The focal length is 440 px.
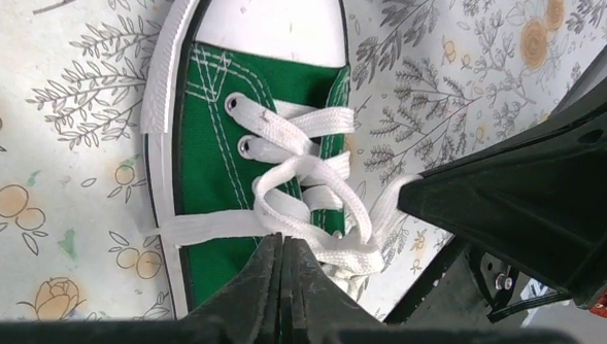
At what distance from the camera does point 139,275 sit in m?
0.20

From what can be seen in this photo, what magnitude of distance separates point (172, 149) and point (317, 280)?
0.10 meters

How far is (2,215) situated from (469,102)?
0.29 metres

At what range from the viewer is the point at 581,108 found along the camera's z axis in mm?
188

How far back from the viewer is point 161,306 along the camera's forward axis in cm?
20.2

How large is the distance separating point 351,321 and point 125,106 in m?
0.15

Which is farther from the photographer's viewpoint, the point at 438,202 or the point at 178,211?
the point at 438,202

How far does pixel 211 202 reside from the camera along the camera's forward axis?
178 millimetres

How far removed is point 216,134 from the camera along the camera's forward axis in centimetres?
17.6

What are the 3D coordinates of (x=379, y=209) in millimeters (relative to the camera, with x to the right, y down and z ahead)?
(33, 17, 194)

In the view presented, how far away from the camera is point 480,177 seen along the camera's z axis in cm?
19.0

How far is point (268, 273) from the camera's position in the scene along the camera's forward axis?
0.10m

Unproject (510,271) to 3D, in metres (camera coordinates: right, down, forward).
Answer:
(0.166, 0.080, 0.355)

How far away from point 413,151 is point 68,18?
8.20 inches

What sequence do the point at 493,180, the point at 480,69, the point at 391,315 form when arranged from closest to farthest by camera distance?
1. the point at 493,180
2. the point at 391,315
3. the point at 480,69

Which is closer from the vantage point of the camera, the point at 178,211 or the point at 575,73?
the point at 178,211

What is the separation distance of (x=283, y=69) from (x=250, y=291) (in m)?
0.11

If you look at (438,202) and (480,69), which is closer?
(438,202)

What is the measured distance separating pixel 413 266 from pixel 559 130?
0.15 meters

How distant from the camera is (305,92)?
0.19 meters

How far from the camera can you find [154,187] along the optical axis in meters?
0.18

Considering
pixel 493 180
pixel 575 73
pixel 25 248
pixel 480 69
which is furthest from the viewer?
pixel 575 73

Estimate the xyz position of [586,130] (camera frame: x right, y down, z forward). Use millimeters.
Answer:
(109, -16, 173)
